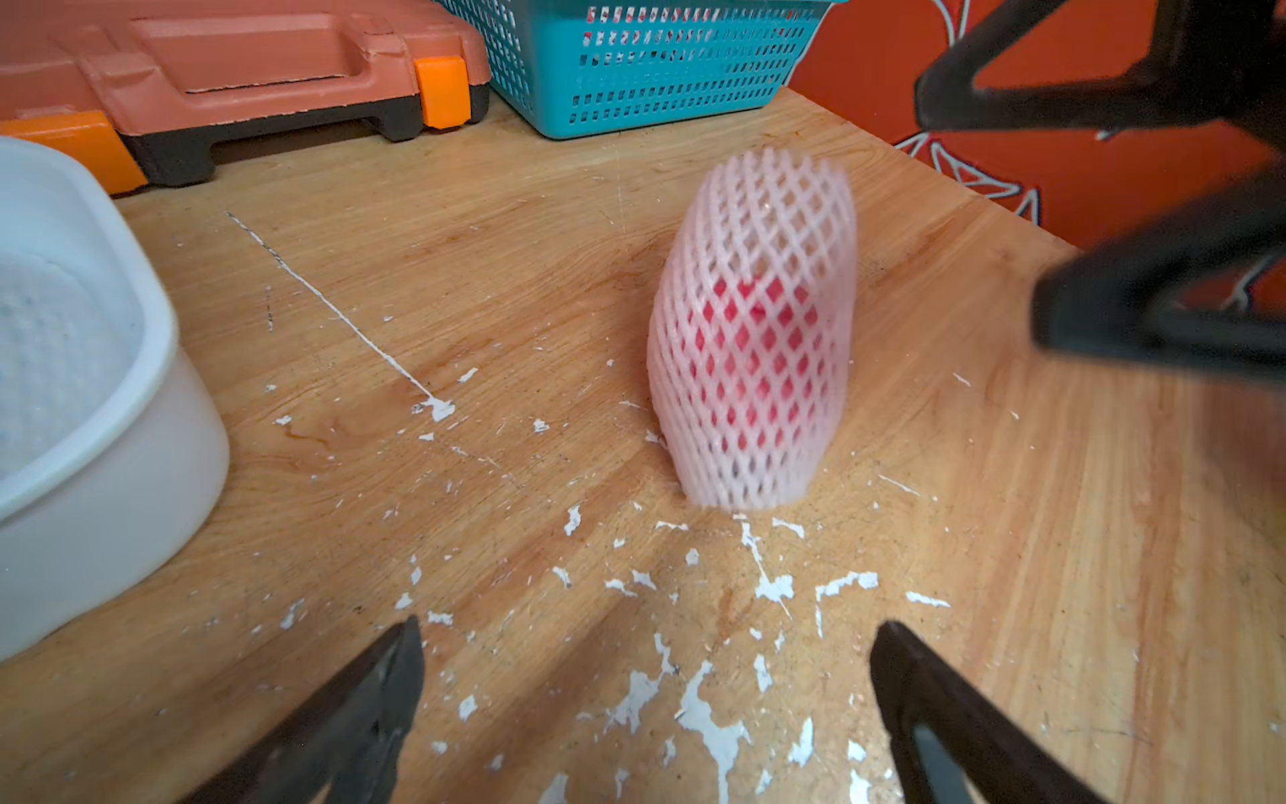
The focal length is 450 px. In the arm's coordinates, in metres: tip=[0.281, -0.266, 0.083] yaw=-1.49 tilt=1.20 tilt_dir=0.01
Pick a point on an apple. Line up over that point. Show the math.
Apple: at (758, 350)
Going straight down, the gripper lands at: (613, 701)
Offset right in the image: about 0.036 m
Offset up in the image: about 0.084 m
Image right, in the arm's axes = (cos(yaw), sin(yaw)) = (cos(-1.49), sin(-1.49)) = (0.081, -0.997)
Image up, in the arm's axes = (-sin(yaw), cos(yaw)) = (0.997, 0.081)
Move = offset right * image right + offset up * image up = 0.036 * (0.081, -0.997) + 0.084 * (0.997, 0.081) = (0.087, -0.029) m
New position = tip + move = (0.281, -0.266) + (0.087, -0.029) = (0.368, -0.295) m
Distance to move = sqrt(0.087^2 + (-0.029)^2) = 0.092 m
Already lined up (within 0.02 m)? 0.092 >= 0.02, so no
